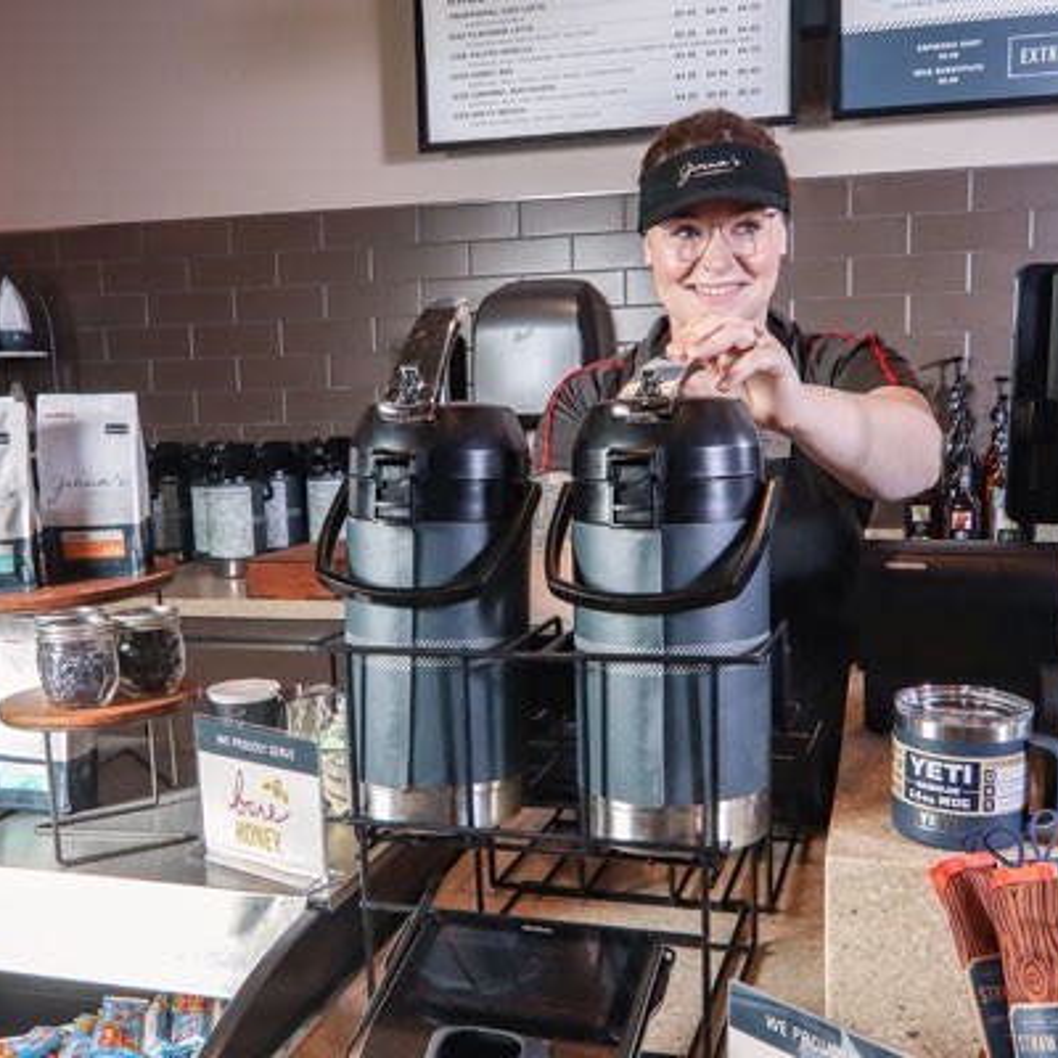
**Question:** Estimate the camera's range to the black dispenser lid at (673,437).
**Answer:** Approximately 916 millimetres.

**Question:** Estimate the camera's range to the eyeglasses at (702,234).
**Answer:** Approximately 1778 millimetres.

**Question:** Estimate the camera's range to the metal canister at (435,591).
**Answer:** Approximately 957 millimetres.

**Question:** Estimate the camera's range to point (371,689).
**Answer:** Approximately 985 millimetres.

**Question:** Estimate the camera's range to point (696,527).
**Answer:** Approximately 922 millimetres.

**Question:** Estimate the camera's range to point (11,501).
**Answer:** Approximately 1363 millimetres.

